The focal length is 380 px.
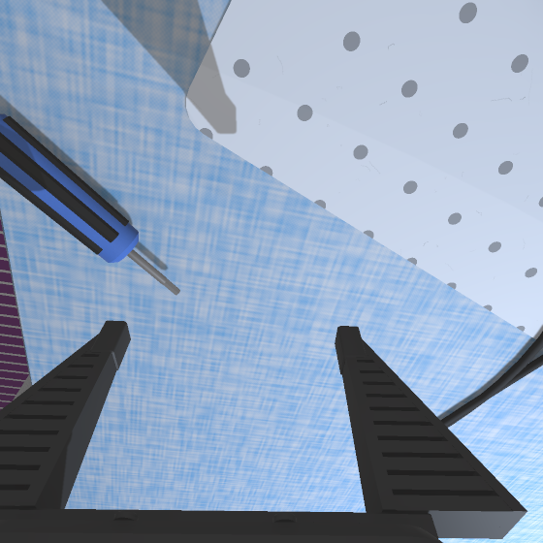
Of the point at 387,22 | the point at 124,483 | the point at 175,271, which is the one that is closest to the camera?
the point at 387,22

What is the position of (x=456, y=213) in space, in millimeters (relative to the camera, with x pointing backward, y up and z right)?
(-202, 30, 98)

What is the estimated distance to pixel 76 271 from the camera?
21.7 cm

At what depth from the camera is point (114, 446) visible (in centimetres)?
31.4

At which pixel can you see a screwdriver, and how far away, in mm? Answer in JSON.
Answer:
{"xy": [68, 198], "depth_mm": 170}

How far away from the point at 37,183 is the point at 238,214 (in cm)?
9.1

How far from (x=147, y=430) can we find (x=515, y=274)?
281 mm

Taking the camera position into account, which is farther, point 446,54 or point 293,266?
point 293,266

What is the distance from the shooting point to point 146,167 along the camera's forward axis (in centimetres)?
18.5

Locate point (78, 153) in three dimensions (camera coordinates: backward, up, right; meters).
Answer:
(-0.180, 0.055, -0.091)

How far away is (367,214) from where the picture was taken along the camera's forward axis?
0.201m

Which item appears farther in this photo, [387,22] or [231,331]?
[231,331]

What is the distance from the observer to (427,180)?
192 mm

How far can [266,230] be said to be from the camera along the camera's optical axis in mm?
206

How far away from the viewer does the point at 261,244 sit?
21.1 centimetres

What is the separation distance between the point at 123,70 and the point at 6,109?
0.056 meters

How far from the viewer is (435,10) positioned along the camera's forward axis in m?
0.152

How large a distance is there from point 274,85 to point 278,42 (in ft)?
0.053
